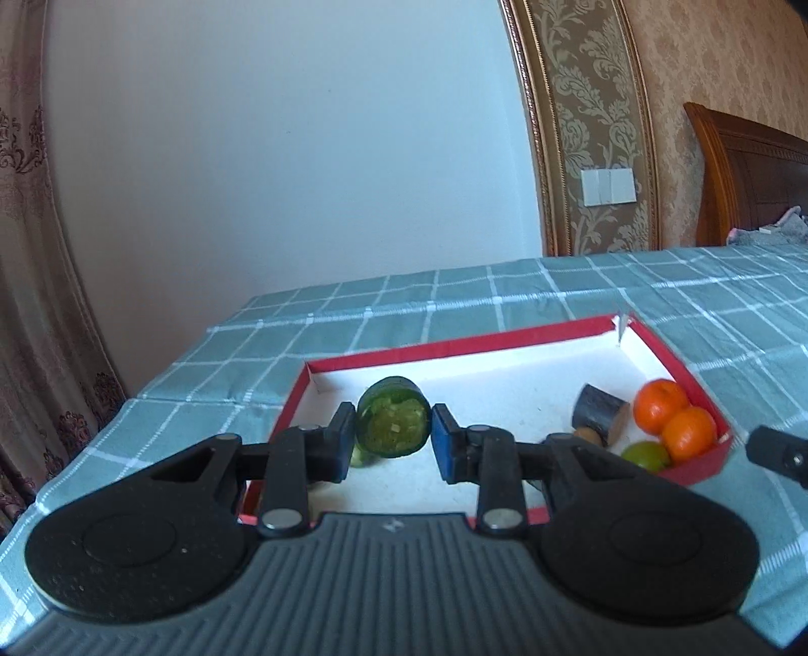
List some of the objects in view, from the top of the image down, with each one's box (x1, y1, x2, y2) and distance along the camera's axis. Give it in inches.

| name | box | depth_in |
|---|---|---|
| white wall switch | [610, 168, 637, 204] | 30.9 |
| white wall switch | [581, 169, 612, 206] | 30.5 |
| red white box | [273, 316, 732, 521] | 12.2 |
| green lime | [356, 376, 431, 458] | 5.3 |
| orange fruit | [633, 379, 690, 436] | 8.2 |
| dark cylindrical object | [572, 384, 630, 446] | 8.8 |
| orange fruit | [660, 406, 718, 464] | 6.6 |
| dark cylindrical object | [574, 426, 603, 446] | 8.3 |
| green lime | [622, 441, 671, 472] | 6.7 |

